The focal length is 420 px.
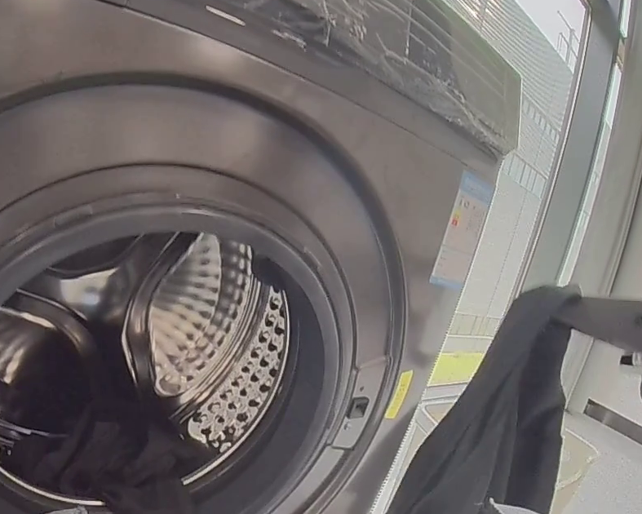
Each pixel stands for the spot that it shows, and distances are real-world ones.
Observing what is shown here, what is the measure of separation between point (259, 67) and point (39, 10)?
12.3cm

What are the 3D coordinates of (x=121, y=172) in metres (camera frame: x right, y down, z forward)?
(-0.109, -0.048, 0.217)

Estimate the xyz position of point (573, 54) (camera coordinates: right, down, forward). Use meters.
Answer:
(1.210, -0.976, 1.790)

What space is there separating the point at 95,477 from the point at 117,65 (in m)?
0.39

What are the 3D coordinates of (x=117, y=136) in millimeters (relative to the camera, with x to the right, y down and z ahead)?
(-108, -67, 210)

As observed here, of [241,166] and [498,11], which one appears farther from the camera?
[498,11]

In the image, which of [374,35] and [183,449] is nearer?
[374,35]

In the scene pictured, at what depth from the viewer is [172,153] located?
23.2cm

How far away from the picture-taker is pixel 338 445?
0.40 meters

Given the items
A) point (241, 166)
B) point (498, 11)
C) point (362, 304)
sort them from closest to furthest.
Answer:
point (241, 166) < point (362, 304) < point (498, 11)

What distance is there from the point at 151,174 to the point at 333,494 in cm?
36.9

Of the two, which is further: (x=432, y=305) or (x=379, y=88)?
(x=432, y=305)

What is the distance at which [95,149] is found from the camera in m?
0.20

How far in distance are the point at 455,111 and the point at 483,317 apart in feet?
5.50

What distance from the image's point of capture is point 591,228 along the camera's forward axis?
1.94 meters

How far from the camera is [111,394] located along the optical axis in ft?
1.67

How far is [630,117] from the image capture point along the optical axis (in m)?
1.86

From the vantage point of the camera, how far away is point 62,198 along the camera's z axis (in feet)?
0.66

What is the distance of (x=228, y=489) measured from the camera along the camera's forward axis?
1.239 ft

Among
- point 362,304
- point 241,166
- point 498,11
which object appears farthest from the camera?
point 498,11

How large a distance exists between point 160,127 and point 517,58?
169.4 cm

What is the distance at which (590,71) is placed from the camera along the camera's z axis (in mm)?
1838

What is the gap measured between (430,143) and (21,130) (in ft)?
0.95
